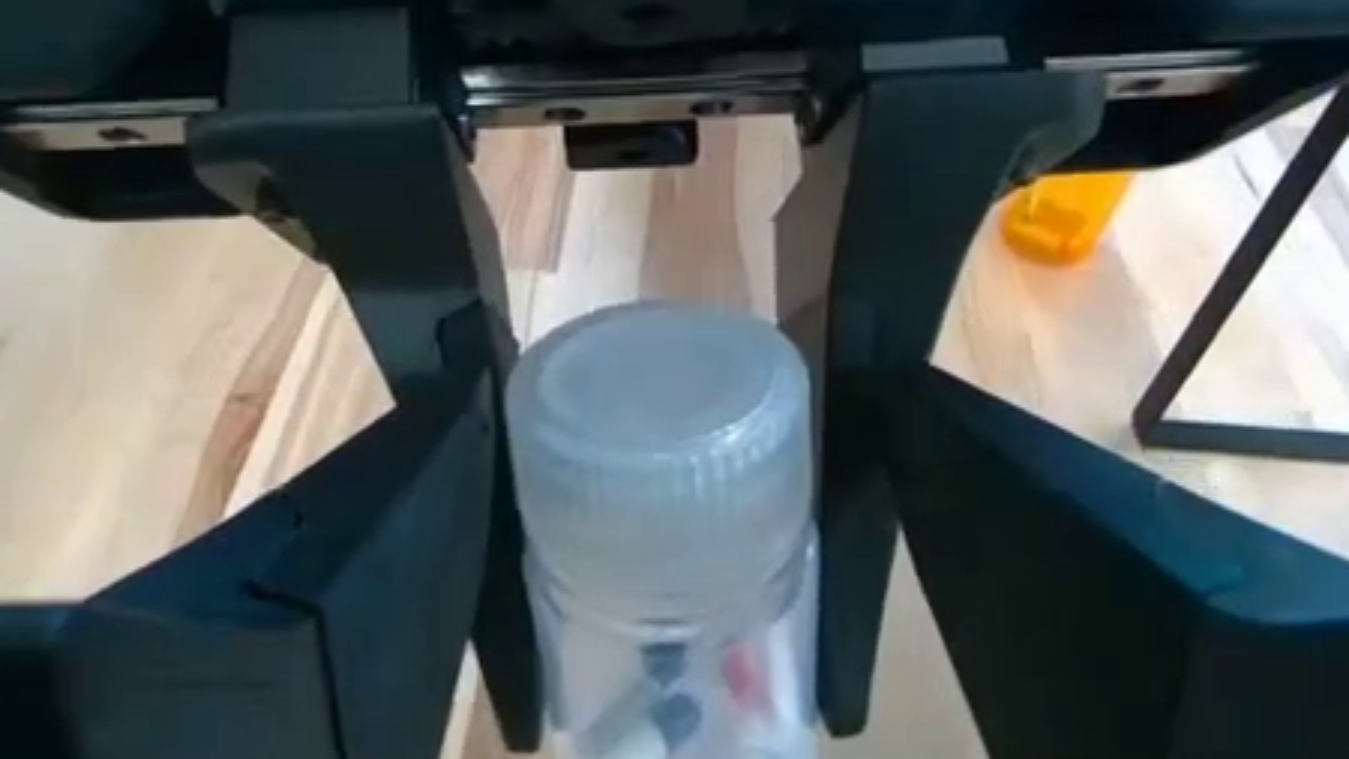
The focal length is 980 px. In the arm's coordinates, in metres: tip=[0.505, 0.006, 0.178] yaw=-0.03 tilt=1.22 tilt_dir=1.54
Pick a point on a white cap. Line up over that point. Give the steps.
White cap: at (658, 397)
Spot straight below the gripper: (709, 403)
Offset right in the picture: about -0.006 m
Offset up in the picture: about -0.005 m
Picture right, in the arm's axes = (cos(yaw), sin(yaw)) = (cos(-0.03), sin(-0.03)) = (1.000, -0.030)
Picture up, in the arm's axes = (-sin(yaw), cos(yaw)) = (0.030, 1.000)
Move = offset right * picture right + offset up * picture up = -0.006 * (1.000, -0.030) + (-0.005) * (0.030, 1.000) = (-0.006, -0.005) m
New position = tip + move = (0.505, 0.006) + (-0.006, -0.005) = (0.499, 0.001) m
Length of the move = sqrt((-0.006)^2 + (-0.005)^2) = 0.008 m
Already lined up (within 0.02 m)? 0.008 < 0.02, so yes
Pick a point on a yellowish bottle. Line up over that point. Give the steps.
Yellowish bottle: at (1056, 217)
Spot straight below the gripper: (709, 403)
Offset right in the picture: about 0.163 m
Offset up in the picture: about 0.222 m
Picture right, in the arm's axes = (cos(yaw), sin(yaw)) = (cos(-0.03), sin(-0.03)) = (1.000, -0.030)
Picture up, in the arm's axes = (-sin(yaw), cos(yaw)) = (0.030, 1.000)
Move = offset right * picture right + offset up * picture up = 0.163 * (1.000, -0.030) + 0.222 * (0.030, 1.000) = (0.170, 0.217) m
New position = tip + move = (0.505, 0.006) + (0.170, 0.217) = (0.675, 0.223) m
Length of the move = sqrt(0.170^2 + 0.217^2) = 0.276 m
Already lined up (within 0.02 m)? 0.276 >= 0.02, so no
